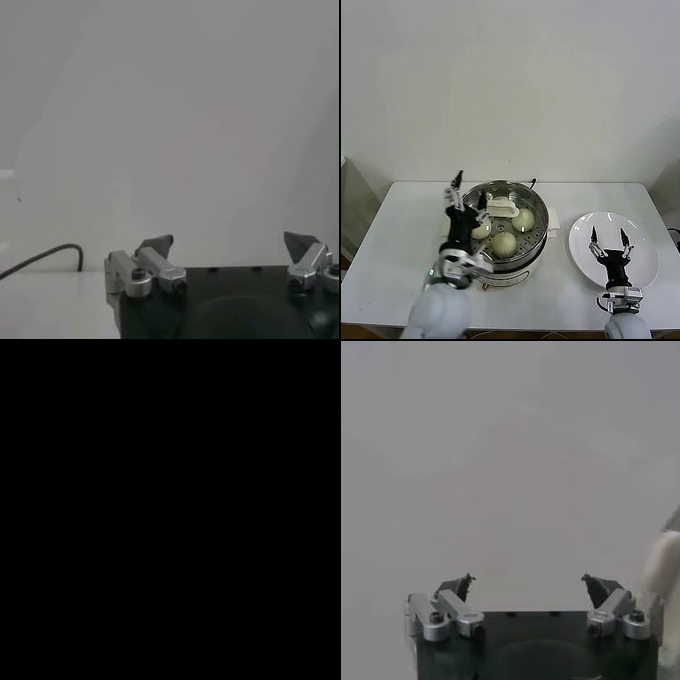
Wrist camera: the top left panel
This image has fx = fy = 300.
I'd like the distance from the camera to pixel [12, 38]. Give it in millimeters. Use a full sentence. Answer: The z-distance from the camera to pixel [12, 38] is 564 mm.
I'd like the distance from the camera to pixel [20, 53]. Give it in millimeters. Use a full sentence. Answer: The z-distance from the camera to pixel [20, 53] is 563 mm.
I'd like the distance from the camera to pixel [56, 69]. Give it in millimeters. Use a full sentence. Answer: The z-distance from the camera to pixel [56, 69] is 561 mm.
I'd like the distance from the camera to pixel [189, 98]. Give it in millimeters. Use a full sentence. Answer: The z-distance from the camera to pixel [189, 98] is 554 mm.
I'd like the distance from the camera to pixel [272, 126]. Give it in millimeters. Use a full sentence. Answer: The z-distance from the camera to pixel [272, 126] is 552 mm.
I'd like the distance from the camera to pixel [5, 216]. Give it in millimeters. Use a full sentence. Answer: The z-distance from the camera to pixel [5, 216] is 569 mm.
